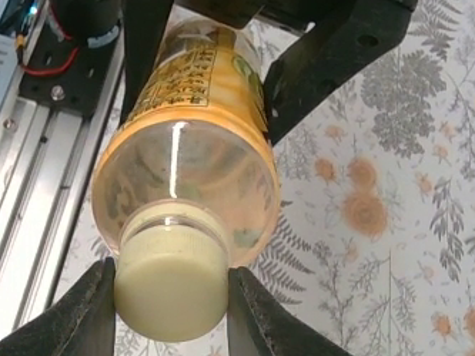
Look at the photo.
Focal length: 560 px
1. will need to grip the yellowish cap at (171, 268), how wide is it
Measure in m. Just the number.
0.027
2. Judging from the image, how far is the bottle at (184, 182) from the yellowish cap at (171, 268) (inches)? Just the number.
1.5
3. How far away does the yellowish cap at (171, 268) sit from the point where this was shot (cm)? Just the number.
13.3
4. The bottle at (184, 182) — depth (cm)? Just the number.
16.5
